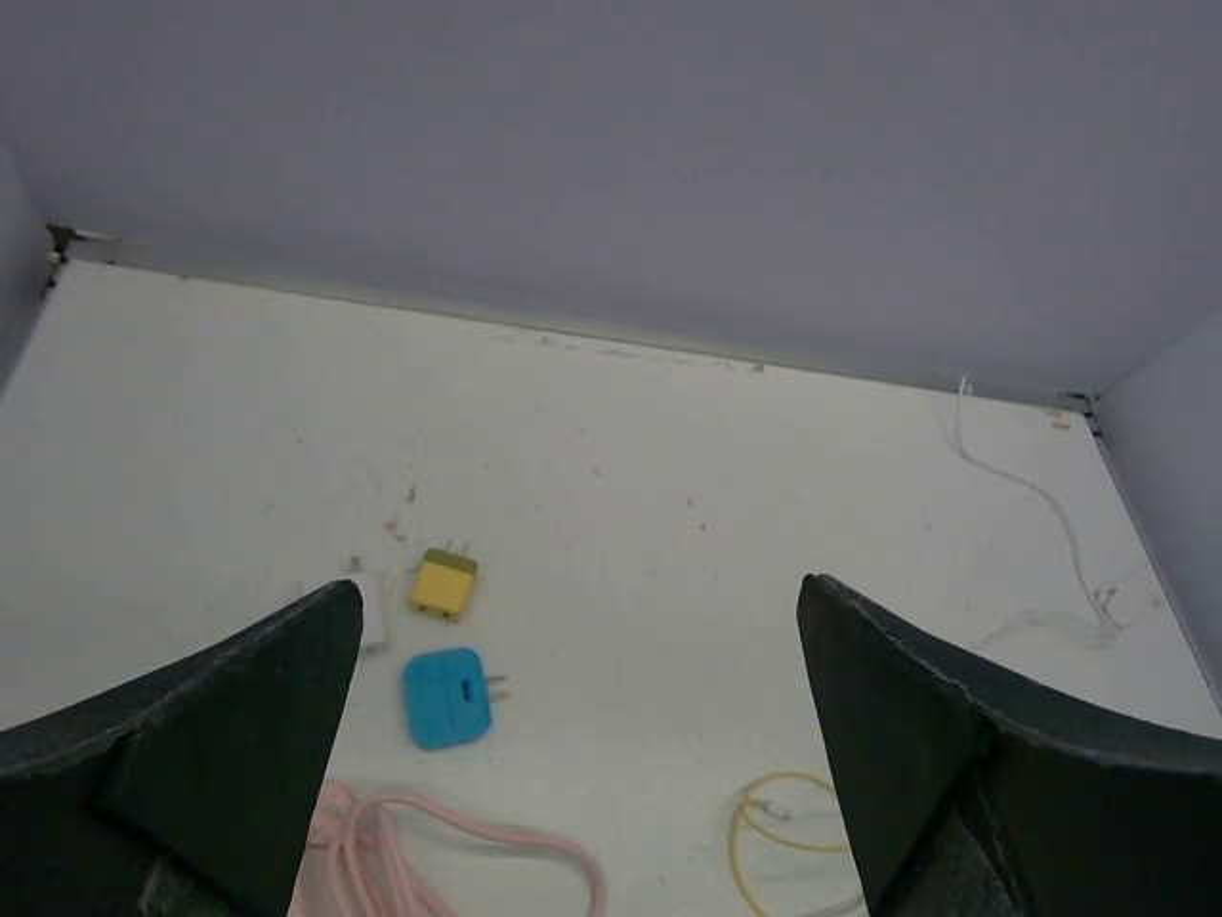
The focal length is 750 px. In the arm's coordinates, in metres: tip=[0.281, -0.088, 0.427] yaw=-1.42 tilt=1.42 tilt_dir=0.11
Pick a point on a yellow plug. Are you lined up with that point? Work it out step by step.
Yellow plug: pixel (447, 574)
Where the gripper would land if lowered vertically: (439, 834)
Gap right in the image ≈ -0.017 m
Gap up in the image ≈ 0.175 m
Image right, in the arm's axes = (cos(yaw), sin(yaw)) = (cos(-1.42), sin(-1.42)) = (0.150, -0.989)
Image up, in the arm's axes = (-sin(yaw), cos(yaw)) = (0.989, 0.150)
Move = gap right × image right + gap up × image up = -0.017 × (0.150, -0.989) + 0.175 × (0.989, 0.150) = (0.171, 0.043) m
New position = tip + move = (0.281, -0.088) + (0.171, 0.043) = (0.452, -0.045) m
Distance to move = √(0.171² + 0.043²) = 0.176 m
Lined up (within 0.02 m)? 0.176 ≥ 0.02, so no
